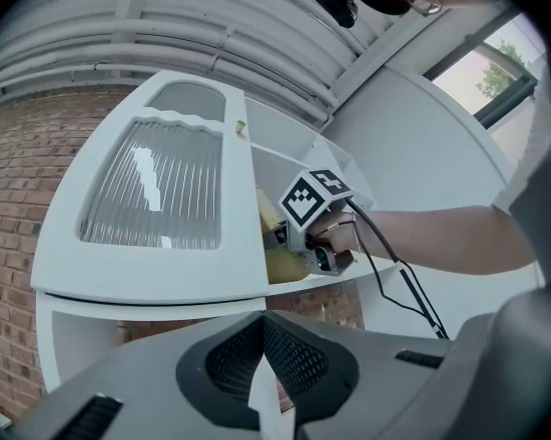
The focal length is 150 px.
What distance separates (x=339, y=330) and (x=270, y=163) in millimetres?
398

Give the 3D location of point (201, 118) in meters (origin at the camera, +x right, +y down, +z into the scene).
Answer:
(-0.152, -0.221, 0.272)

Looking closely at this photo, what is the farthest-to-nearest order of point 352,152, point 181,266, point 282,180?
point 352,152
point 282,180
point 181,266

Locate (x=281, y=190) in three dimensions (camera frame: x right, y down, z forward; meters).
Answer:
(0.019, -0.100, 0.511)

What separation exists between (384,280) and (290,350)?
77.4 centimetres

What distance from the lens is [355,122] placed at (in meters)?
1.15

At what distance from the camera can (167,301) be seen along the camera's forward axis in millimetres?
121

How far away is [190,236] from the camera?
17.0 centimetres

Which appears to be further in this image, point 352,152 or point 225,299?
point 352,152

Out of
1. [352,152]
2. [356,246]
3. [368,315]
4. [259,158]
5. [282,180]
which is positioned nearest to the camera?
[356,246]

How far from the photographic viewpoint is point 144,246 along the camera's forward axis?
0.441 feet

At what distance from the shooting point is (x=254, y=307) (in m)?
0.18

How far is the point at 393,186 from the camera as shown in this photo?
871mm

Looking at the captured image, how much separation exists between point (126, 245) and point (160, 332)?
353 mm

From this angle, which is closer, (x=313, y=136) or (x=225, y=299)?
(x=225, y=299)

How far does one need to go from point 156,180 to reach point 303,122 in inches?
54.92

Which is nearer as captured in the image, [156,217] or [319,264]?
[156,217]

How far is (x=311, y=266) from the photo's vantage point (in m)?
0.23

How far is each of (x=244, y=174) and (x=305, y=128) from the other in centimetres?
54.9

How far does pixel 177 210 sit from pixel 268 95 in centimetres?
127.6

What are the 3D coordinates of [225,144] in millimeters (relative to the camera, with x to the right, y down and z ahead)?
(-93, -148, 270)

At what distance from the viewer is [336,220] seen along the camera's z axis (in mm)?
212

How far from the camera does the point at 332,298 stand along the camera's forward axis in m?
0.69
